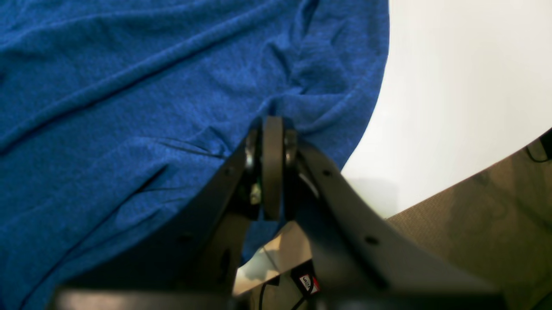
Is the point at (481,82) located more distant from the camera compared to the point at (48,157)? nope
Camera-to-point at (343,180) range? about 3.2 inches
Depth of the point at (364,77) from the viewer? about 6.0 inches
